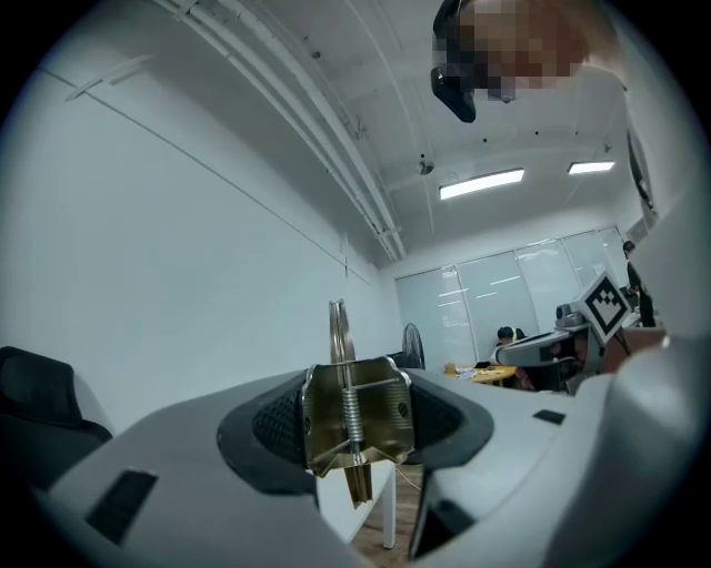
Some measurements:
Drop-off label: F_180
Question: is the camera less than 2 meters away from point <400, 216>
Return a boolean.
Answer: false

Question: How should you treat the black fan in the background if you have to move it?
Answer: Hold it by its stand or base and keep clear of the blades and the grille.

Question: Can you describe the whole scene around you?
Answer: I'm in a bright indoor workspace with white walls, exposed pipes on the ceiling and glass panels along the far side. There are black chairs, tables, a fan and a tilted board with a black-and-white marker, and a few people are around. My gripper's jaws are in the foreground.

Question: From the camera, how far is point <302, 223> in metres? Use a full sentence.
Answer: Point <302, 223> sits 1.23 meters from the camera.

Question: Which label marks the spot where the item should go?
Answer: It should go to the spot labelled F_180.

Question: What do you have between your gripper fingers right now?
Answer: I'm holding a shiny, gold-toned metal clip with a coiled spring in the middle.

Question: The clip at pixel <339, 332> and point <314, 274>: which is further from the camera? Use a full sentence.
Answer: Of the pair the clip at pixel <339, 332> and point <314, 274>, the one farther out is point <314, 274>.

